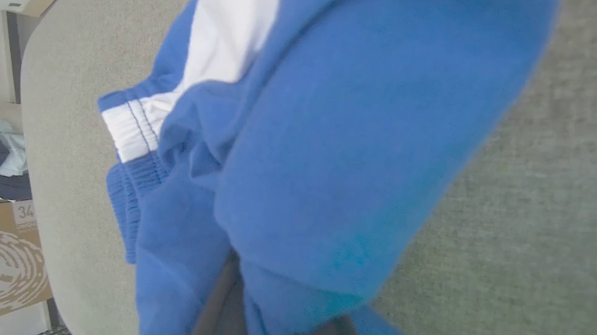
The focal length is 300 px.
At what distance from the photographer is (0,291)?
4.092 ft

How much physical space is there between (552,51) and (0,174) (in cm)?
175.6

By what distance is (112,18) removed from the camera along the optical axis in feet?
0.730

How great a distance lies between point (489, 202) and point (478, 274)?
27 millimetres

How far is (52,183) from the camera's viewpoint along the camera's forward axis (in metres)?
0.283

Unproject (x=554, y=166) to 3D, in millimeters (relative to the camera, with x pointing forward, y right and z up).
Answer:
(106, 82, 0)

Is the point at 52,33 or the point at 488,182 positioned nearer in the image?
the point at 488,182

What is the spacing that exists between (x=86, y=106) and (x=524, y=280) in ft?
0.995

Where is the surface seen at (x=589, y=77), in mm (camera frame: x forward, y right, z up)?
(102, 89, 27)

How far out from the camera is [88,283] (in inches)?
10.29

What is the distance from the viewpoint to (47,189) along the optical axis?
0.291 m

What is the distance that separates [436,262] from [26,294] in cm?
187.4

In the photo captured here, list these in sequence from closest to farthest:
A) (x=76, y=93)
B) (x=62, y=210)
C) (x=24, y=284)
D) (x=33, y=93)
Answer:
(x=76, y=93), (x=62, y=210), (x=33, y=93), (x=24, y=284)

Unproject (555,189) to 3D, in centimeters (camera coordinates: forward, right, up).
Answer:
(10.6, 8.3, -0.7)

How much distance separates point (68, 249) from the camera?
0.279m

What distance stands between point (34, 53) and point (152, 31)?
0.717 feet

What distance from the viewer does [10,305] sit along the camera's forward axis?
3.984ft

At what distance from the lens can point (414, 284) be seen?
12.7 cm

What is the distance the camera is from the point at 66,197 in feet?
0.881

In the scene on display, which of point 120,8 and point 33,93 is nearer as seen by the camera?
point 120,8

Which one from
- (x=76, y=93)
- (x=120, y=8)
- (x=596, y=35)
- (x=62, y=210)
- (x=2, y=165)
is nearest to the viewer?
(x=596, y=35)

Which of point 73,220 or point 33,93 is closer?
point 73,220

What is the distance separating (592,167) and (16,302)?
1936 mm
